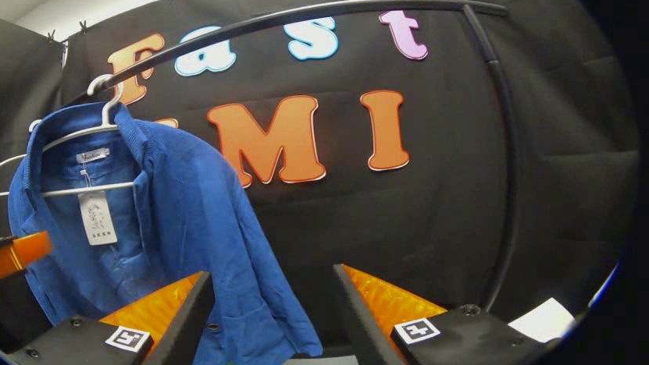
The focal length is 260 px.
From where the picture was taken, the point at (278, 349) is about 45.0 centimetres away.
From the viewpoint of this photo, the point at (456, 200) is 97.9 centimetres away.
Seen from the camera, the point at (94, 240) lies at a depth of 26.0 centimetres.
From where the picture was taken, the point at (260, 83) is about 78.0 centimetres away.
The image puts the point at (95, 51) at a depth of 57.7 centimetres.
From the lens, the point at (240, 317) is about 38.2 centimetres away.
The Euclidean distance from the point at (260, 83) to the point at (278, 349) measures 90.1 centimetres.
